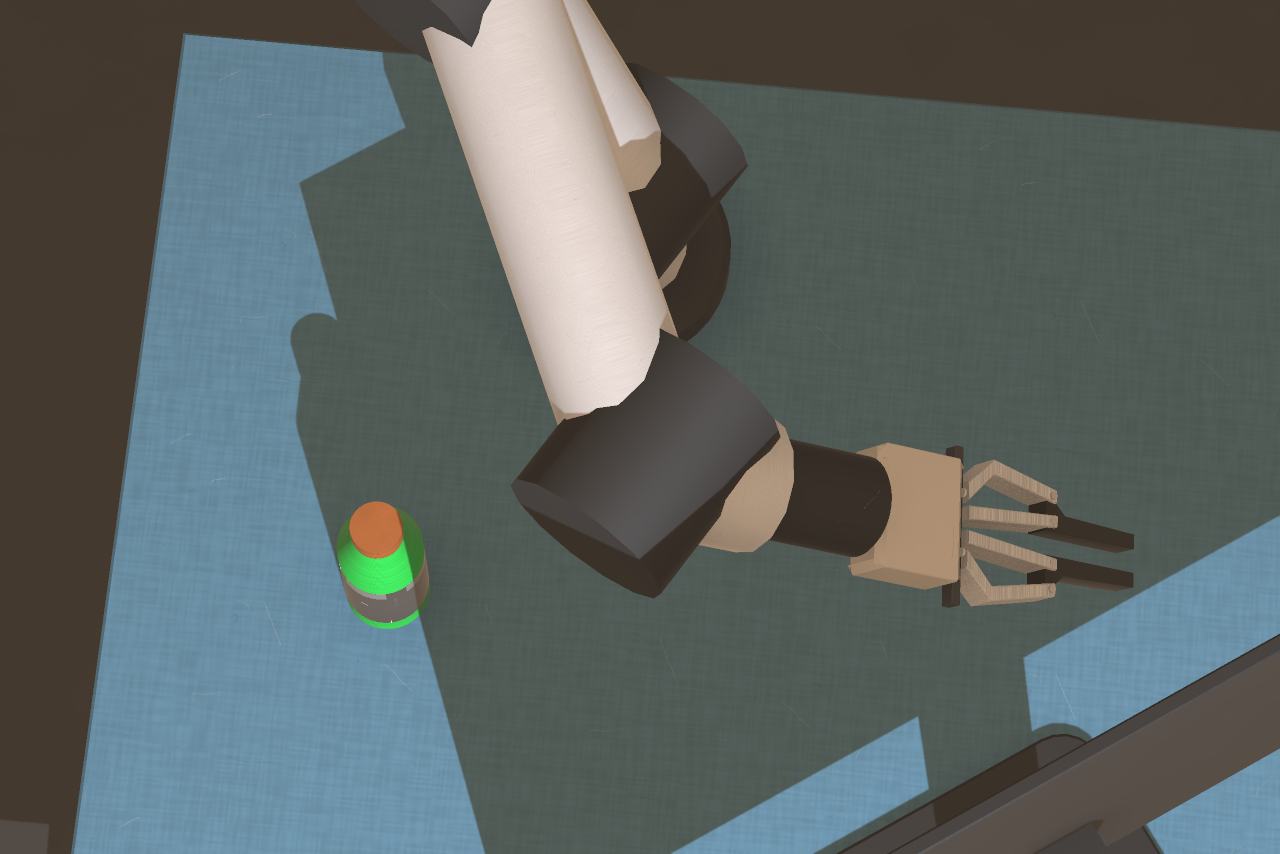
Input: Let me know the depth of the bottle near (x=383, y=565).
[A] 4.23 m [B] 2.30 m
Output: B
Input: Pixel (x=569, y=142) is how far from the camera?
[A] 0.57 m [B] 2.13 m [C] 1.10 m
Output: B
Input: What's the length of the vector from pixel (x=1277, y=734) to the bottle near (x=383, y=565)?
[A] 0.23 m [B] 0.51 m
Output: B
Input: In this picture, how far from the camera is pixel (x=1014, y=547)?
[A] 1.30 m [B] 0.74 m [C] 2.27 m
Output: C
Input: how far is pixel (x=1021, y=756) from pixel (x=569, y=142) in real life
[A] 1.02 m [B] 0.50 m
Output: B
Input: Would pixel (x=1021, y=756) be more than 3 m from the camera in this shot?
[A] Yes [B] No
Output: B
Input: the camera and pixel (x=1277, y=734) less than 1 m apart?
[A] No [B] Yes
Output: A
